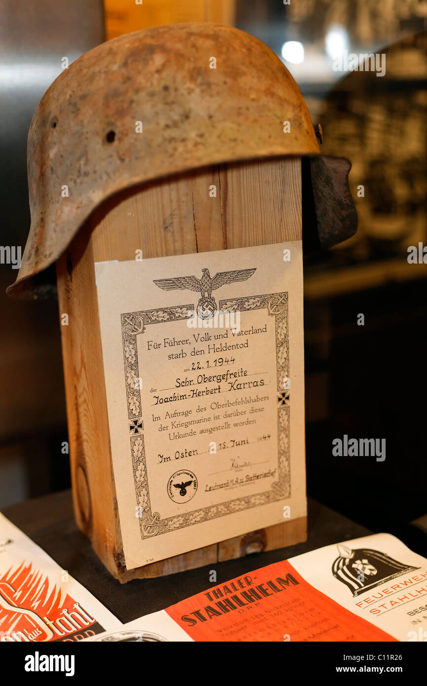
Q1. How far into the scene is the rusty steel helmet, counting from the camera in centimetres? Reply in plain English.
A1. The depth of the rusty steel helmet is 65.6 centimetres.

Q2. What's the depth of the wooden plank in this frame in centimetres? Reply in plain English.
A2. The range from the camera to the wooden plank is 70.8 centimetres.

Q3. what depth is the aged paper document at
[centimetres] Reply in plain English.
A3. The image puts the aged paper document at a depth of 74.8 centimetres.

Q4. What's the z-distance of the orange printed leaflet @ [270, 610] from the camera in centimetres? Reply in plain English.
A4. From the viewpoint of this photo, the orange printed leaflet @ [270, 610] is 70.2 centimetres away.

